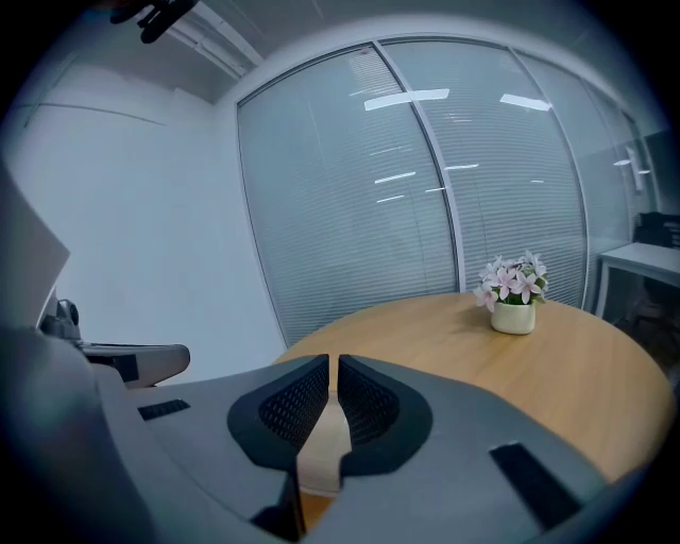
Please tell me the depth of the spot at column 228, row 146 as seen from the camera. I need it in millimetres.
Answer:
794 mm
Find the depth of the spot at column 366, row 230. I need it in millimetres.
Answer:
752 mm
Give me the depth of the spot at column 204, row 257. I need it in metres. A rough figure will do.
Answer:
0.78 m
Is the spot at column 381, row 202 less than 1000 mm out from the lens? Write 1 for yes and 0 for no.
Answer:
1
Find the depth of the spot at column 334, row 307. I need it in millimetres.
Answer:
879 mm
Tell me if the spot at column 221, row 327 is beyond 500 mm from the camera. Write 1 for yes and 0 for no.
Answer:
1
